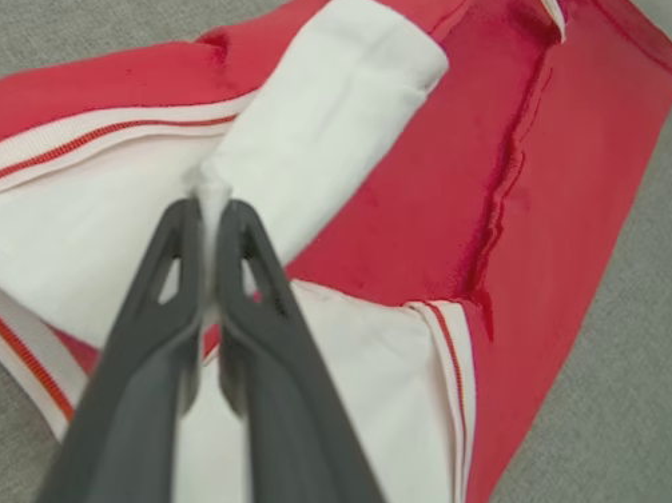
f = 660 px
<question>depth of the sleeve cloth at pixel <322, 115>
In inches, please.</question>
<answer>6.1 inches</answer>
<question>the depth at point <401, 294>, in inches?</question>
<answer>9.8 inches</answer>
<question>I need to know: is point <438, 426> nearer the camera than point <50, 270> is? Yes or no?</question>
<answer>No</answer>
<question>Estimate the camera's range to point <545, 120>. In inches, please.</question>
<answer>13.2 inches</answer>
